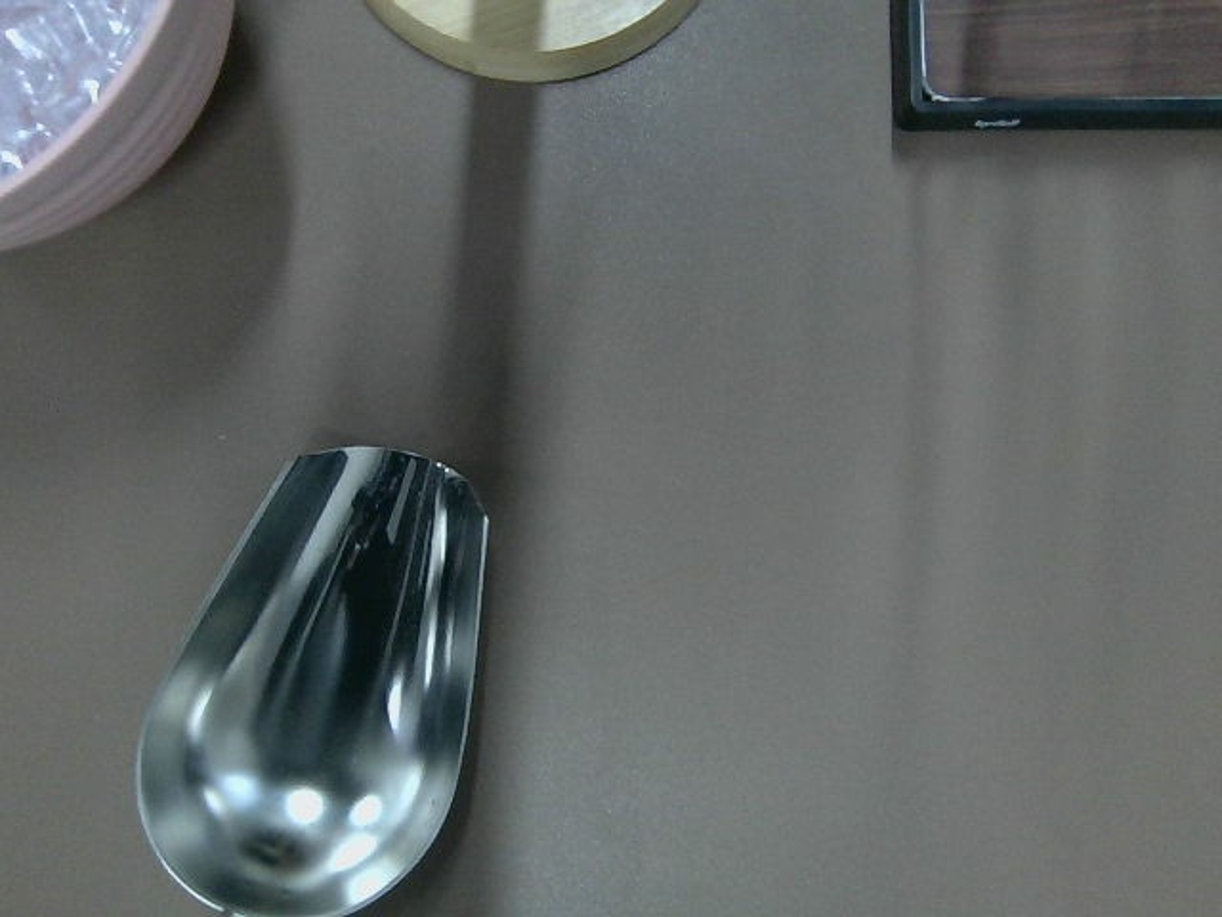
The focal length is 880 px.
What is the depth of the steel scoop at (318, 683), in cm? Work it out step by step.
Actual size ≈ 9.3 cm
Edge pixels: (183, 653), (468, 717)
Size in pixels = sqrt((468 - 183)^2 + (717 - 653)^2) = 292 px
Distance from the camera = focal length * actual size / size in pixels = 880 * 9.3 / 292 = 28.0 cm
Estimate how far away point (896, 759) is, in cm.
31.3
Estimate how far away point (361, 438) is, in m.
0.314
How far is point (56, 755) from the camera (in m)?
0.310
